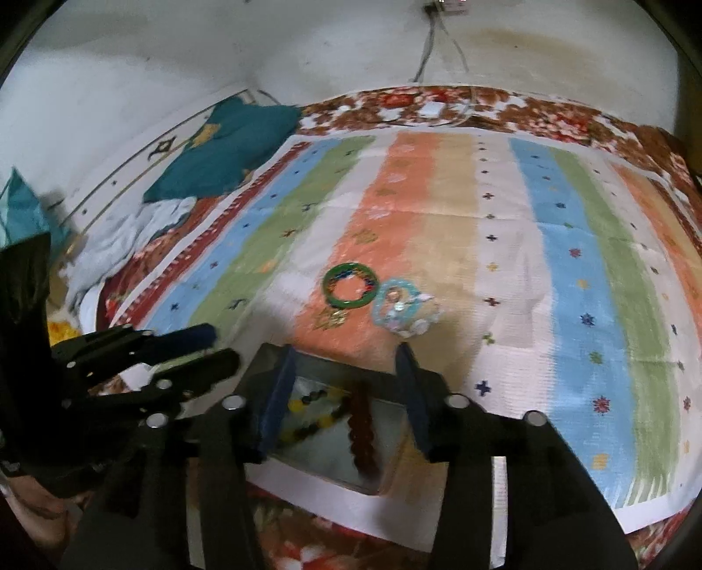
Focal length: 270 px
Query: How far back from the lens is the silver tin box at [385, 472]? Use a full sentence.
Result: From the viewpoint of this photo, the silver tin box at [385, 472] is 0.144 metres away.
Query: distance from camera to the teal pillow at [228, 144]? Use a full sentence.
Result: The teal pillow at [228, 144] has a depth from the camera of 0.738 metres.
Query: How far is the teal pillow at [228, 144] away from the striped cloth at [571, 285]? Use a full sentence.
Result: The distance separating the teal pillow at [228, 144] and the striped cloth at [571, 285] is roughly 0.959 metres.
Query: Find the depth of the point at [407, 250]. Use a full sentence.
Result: The point at [407, 250] lies at roughly 0.374 metres from the camera.
